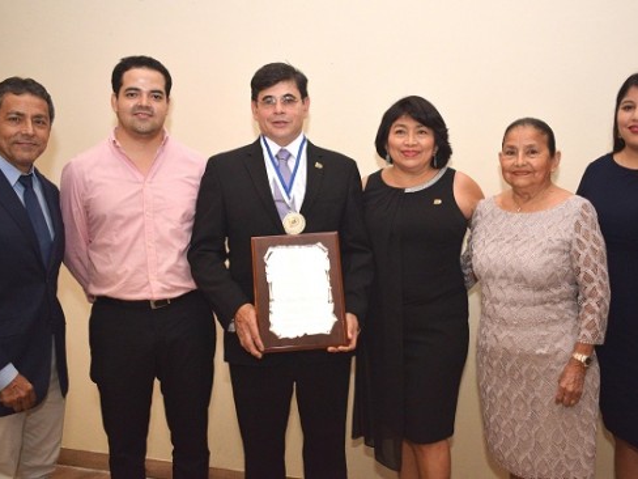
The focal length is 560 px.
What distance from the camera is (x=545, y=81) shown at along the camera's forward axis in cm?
271

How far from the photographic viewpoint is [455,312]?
7.44 feet

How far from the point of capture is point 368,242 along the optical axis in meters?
2.26

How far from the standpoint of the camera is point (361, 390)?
95.1 inches

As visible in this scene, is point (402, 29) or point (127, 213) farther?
point (402, 29)

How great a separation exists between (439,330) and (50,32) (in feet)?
9.52

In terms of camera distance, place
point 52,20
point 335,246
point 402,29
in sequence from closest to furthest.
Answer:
point 335,246 < point 402,29 < point 52,20

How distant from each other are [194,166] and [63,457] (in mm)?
2457

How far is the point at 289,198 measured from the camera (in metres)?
2.16

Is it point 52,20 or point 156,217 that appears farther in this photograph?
point 52,20

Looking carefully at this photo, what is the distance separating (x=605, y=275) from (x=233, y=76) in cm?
217

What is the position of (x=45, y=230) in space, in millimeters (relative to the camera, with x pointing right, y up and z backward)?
(-1054, 33, -2182)

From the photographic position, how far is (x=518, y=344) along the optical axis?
2080 mm

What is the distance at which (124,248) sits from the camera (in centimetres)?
223

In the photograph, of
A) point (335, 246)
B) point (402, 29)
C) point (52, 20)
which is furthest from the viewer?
point (52, 20)

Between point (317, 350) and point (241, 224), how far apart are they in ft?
1.84

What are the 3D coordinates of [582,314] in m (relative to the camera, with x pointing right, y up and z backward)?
(0.95, -0.27, -2.00)

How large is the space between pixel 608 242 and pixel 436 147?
77 cm

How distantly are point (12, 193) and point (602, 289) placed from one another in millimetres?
2153

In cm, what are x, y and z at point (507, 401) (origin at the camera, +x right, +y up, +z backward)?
(73, -62, -215)

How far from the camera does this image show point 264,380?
216cm

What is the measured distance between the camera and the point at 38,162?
3.54 meters

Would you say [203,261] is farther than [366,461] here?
No
